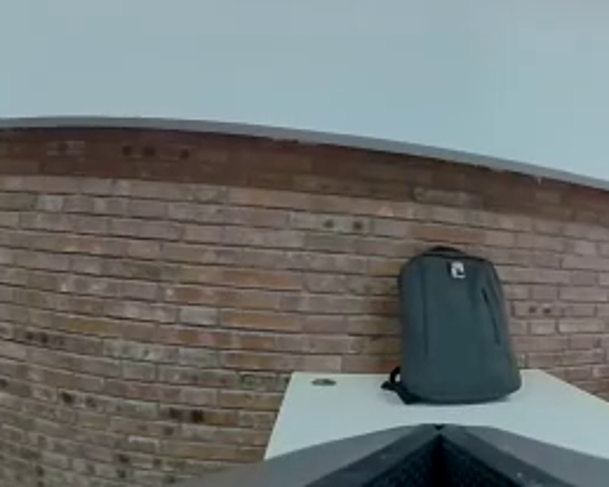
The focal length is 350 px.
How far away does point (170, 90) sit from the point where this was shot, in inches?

Looks like 37.7 inches.

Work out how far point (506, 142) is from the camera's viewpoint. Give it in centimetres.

About 87.6 centimetres from the camera.

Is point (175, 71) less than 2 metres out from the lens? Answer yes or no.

yes

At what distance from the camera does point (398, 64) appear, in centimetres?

The depth is 90.8 centimetres.

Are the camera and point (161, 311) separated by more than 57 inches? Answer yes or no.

no

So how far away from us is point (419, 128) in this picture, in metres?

0.898 metres from the camera.

